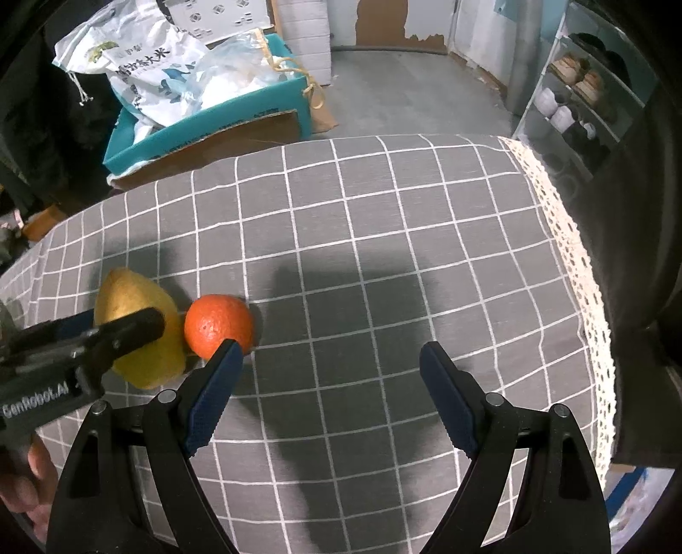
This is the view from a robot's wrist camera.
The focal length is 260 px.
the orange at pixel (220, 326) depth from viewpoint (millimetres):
137
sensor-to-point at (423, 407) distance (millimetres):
144
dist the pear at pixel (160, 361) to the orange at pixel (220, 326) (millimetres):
45
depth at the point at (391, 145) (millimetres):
188
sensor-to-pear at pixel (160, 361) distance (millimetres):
125
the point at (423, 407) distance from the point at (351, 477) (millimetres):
66
